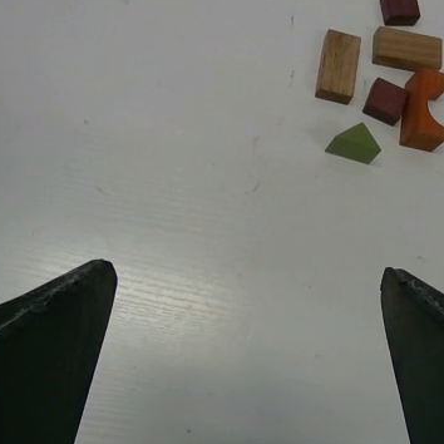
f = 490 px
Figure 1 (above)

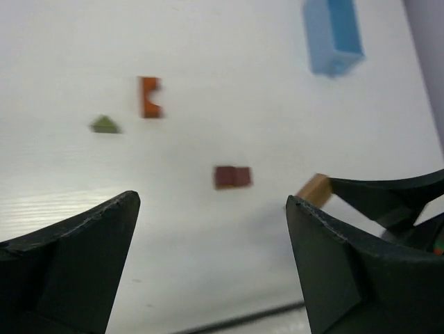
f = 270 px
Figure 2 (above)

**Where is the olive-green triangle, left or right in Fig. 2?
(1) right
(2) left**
(2)

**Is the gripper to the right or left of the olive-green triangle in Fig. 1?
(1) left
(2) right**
(1)

